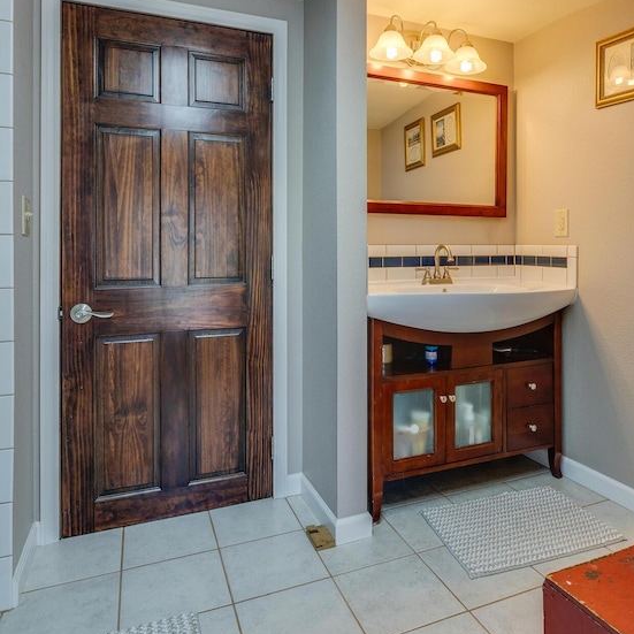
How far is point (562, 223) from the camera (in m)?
2.551
